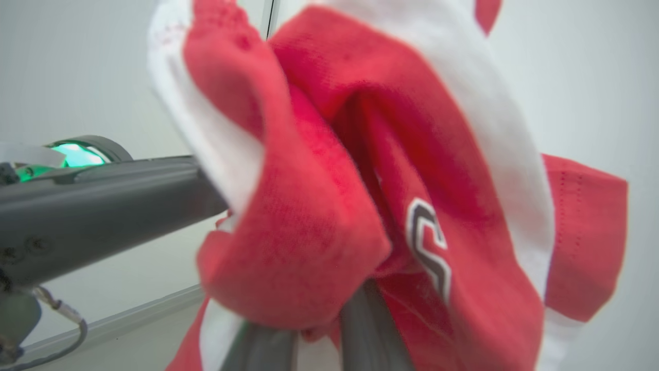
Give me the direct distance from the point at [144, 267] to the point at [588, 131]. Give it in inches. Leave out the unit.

41

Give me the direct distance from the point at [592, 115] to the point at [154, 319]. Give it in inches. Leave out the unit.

46

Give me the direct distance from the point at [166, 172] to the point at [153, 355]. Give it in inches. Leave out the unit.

35

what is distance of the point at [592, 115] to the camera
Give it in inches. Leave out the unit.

16

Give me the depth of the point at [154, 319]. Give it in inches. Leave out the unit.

29

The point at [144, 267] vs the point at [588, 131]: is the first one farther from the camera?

yes

